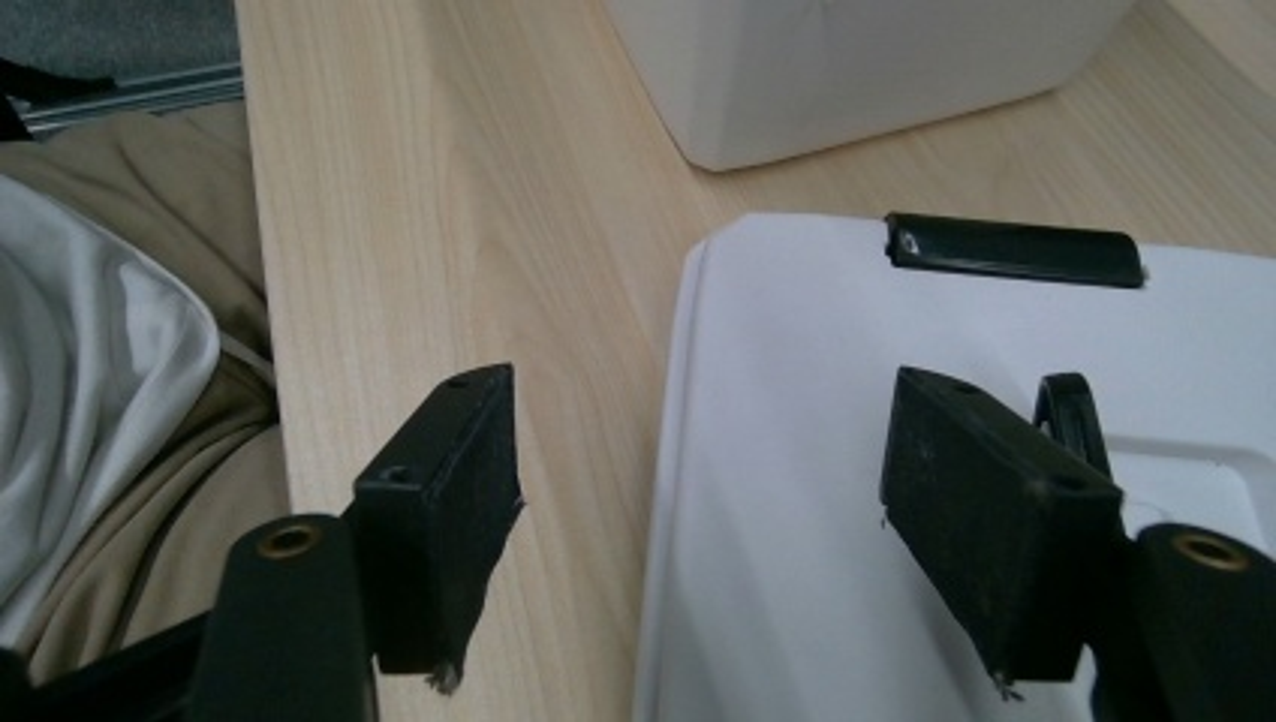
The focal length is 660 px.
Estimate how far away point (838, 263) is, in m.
0.179
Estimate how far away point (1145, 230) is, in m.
0.221
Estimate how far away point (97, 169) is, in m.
0.322
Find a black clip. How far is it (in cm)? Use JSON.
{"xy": [1012, 248], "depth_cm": 17.8}
